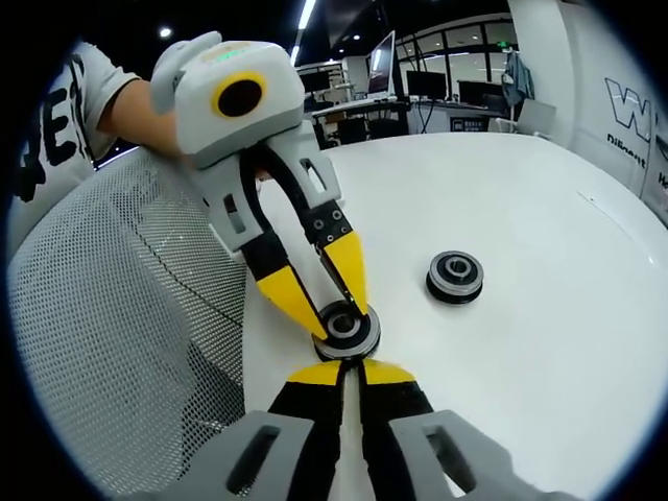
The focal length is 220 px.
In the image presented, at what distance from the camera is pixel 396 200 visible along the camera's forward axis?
10.40 inches

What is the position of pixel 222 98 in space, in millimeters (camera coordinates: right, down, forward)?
(-48, -63, 61)

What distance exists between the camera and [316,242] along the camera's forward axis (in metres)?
0.12

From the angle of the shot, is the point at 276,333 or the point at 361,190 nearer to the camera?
the point at 276,333

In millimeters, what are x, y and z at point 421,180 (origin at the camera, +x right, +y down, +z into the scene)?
(115, -115, 304)

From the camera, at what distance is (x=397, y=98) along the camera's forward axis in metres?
0.56

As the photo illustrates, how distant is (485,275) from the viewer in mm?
153

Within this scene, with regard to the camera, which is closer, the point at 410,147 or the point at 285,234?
the point at 285,234

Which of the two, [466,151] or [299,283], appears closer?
[299,283]

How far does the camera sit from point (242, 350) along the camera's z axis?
141mm

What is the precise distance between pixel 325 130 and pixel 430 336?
3.55m

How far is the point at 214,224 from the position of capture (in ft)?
0.35

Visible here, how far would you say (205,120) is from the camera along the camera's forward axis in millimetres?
64

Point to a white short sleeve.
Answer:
(63, 116)

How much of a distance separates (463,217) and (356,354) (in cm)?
18.9

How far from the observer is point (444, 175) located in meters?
0.31

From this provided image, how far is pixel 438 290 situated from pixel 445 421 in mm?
102

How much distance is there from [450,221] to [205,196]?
0.724ft
